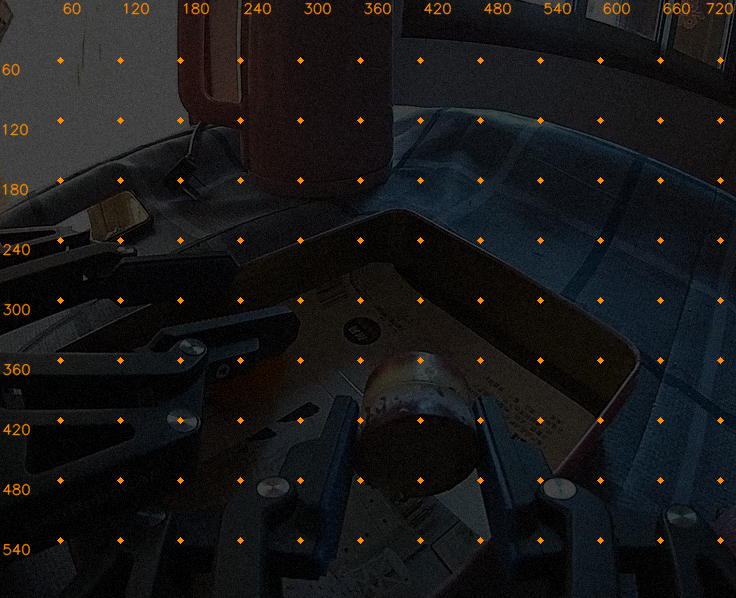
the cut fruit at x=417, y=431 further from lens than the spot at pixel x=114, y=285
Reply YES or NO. NO
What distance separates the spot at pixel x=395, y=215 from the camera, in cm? 22.2 centimeters
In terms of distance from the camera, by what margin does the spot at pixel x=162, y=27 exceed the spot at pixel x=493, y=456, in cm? 69.8 centimeters
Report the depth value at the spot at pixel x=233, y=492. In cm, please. 14.4 centimeters
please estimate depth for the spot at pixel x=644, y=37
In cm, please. 111.3 centimeters
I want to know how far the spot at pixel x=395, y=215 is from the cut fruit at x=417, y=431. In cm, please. 14.9 centimeters
